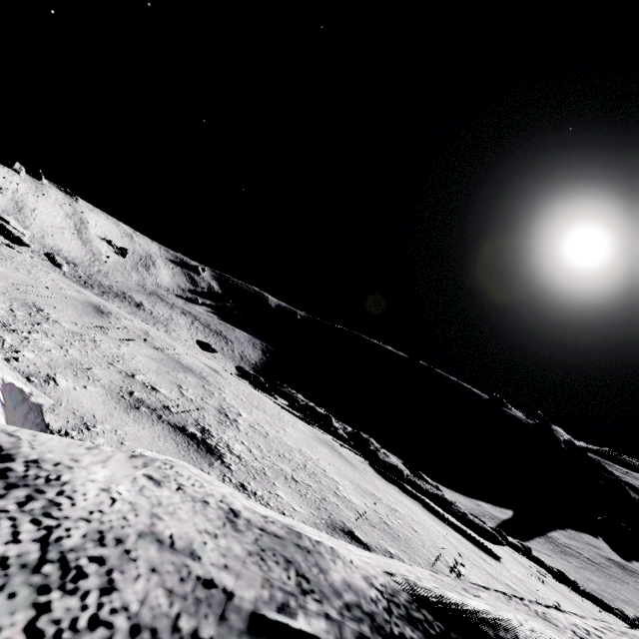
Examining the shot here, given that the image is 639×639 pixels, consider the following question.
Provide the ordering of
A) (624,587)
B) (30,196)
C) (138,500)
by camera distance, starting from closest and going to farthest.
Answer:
(138,500)
(624,587)
(30,196)

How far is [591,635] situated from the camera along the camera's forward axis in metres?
1.55

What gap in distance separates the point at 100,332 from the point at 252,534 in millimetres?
3395

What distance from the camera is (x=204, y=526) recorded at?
1255 mm

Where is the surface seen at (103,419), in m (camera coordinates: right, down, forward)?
(-1.36, 0.63, 2.00)

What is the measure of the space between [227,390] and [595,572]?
55.2m

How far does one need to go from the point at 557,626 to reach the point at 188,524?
183 centimetres

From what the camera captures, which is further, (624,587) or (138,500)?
(624,587)

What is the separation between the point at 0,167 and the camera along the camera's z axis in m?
74.2

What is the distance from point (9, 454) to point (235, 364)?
7290 cm

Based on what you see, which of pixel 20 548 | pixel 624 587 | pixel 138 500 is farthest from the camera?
pixel 624 587

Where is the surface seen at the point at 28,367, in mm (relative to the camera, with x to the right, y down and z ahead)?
(-1886, 314, 2070)

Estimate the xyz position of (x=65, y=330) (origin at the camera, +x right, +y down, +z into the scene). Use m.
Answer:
(-2.50, 0.11, 3.14)

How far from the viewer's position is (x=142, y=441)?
2.02 meters

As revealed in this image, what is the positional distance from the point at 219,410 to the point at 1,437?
233cm

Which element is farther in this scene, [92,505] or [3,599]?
[92,505]

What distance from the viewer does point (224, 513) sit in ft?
4.57

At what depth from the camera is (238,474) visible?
2.28 m

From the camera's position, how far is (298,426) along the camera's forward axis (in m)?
5.11

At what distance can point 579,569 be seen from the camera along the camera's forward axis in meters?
36.6

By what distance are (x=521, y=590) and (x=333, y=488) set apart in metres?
2.45

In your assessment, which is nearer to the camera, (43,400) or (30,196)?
(43,400)

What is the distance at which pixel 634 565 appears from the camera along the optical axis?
1802 inches
